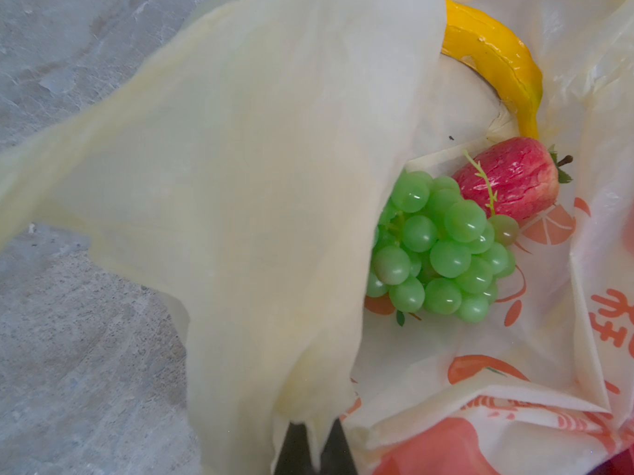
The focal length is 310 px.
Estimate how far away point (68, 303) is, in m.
0.148
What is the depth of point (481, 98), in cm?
23.7
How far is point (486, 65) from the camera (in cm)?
23.3
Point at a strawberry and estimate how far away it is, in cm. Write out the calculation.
Location: (520, 166)
Edge pixels: (498, 144), (538, 213)
Size in pixels = √((538 − 498)² + (213 − 144)²) = 80 px
Physical size ≈ 4.5 cm
Depth = focal length × physical size / size in pixels = 310 × 4.5 / 80 = 17.4 cm
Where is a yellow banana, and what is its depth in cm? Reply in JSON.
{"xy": [483, 44], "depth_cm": 22.5}
